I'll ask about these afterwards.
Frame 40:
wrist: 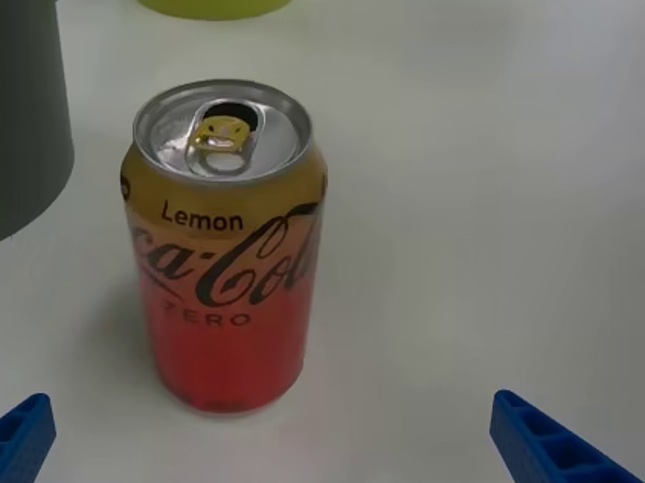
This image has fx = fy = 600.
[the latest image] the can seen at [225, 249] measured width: 6 cm.
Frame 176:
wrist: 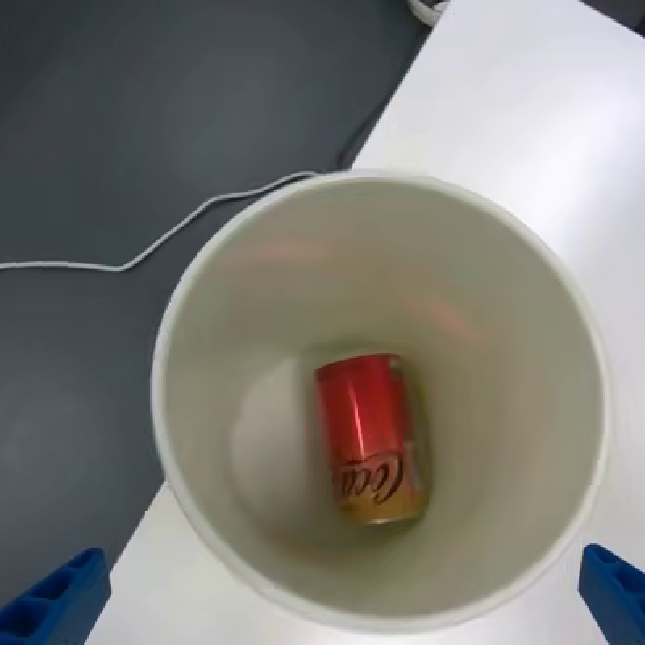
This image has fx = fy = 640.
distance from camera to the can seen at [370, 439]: 43 cm.
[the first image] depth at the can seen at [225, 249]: 18 cm.
